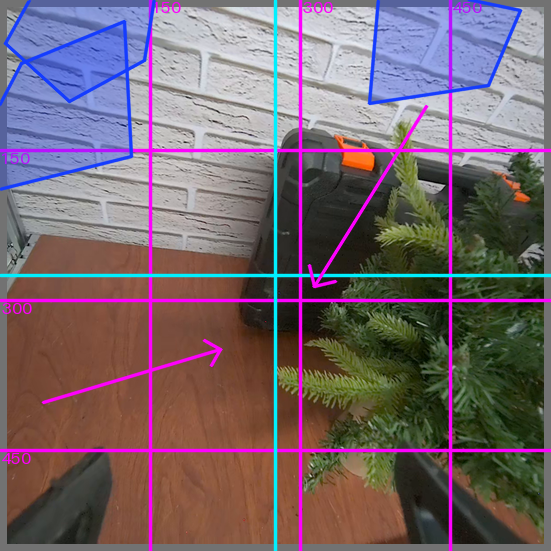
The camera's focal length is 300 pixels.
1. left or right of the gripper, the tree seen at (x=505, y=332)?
right
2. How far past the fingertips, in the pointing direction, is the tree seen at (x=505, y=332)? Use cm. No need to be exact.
11
